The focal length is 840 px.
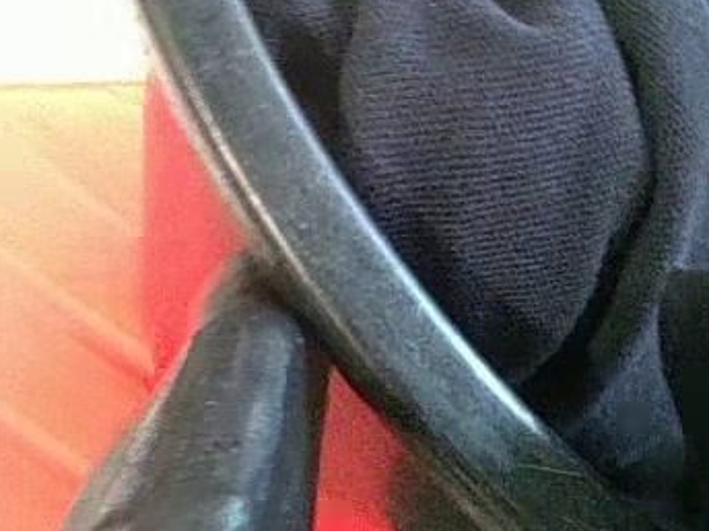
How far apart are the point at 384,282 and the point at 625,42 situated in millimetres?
50

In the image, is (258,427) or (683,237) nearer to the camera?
(258,427)

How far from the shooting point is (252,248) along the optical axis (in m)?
0.079

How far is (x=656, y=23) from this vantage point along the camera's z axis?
102 mm

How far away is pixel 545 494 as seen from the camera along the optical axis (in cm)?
7.8

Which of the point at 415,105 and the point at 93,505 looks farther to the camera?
the point at 415,105

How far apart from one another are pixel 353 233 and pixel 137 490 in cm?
2.9

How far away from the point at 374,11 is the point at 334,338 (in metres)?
0.040

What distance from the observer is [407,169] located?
0.087 m

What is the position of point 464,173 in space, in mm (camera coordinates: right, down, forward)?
(12, -10, 88)

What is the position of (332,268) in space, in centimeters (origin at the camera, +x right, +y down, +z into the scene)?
(-0.2, 0.0, 7.6)

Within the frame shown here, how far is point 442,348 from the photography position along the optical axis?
3.04 inches

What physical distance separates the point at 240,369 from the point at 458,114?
0.122ft

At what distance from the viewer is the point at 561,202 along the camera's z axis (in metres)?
0.091

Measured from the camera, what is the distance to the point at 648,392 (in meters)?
0.099

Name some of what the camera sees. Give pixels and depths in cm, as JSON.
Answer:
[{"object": "dark garment", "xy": [522, 101], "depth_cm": 9.1}]

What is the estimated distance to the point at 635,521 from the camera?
81 millimetres

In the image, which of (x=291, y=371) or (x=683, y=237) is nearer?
(x=291, y=371)
